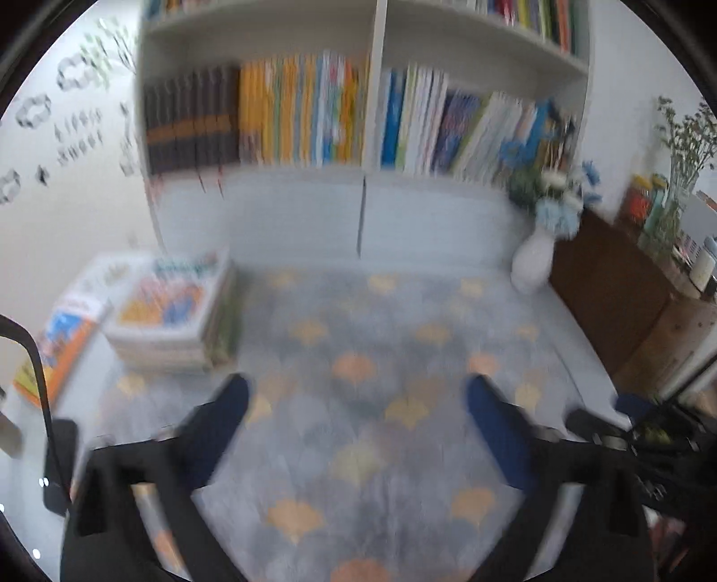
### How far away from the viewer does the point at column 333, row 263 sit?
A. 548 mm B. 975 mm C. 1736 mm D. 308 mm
A.

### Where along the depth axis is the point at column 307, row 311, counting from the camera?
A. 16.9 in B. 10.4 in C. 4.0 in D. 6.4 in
A.

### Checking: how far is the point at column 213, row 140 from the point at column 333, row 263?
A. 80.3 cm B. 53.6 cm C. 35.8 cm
C.

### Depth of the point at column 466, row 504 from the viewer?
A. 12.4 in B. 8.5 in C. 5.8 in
B.

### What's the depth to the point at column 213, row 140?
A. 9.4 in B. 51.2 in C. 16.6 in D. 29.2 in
C.

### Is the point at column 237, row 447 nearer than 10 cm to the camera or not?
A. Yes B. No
B.

